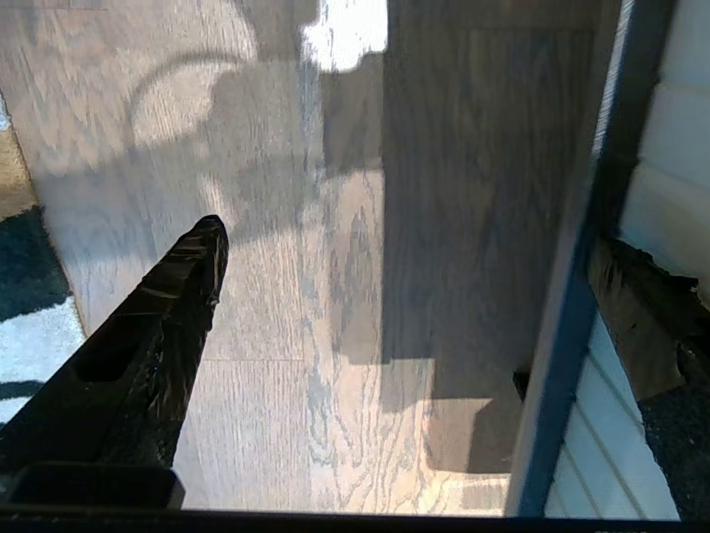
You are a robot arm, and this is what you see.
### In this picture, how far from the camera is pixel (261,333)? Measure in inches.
18.7 in

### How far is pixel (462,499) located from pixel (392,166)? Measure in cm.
44.0 cm

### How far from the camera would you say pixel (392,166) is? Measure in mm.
400 mm

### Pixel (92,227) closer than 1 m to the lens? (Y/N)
Y

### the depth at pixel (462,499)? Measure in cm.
59.6 cm

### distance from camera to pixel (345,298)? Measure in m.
0.459 m

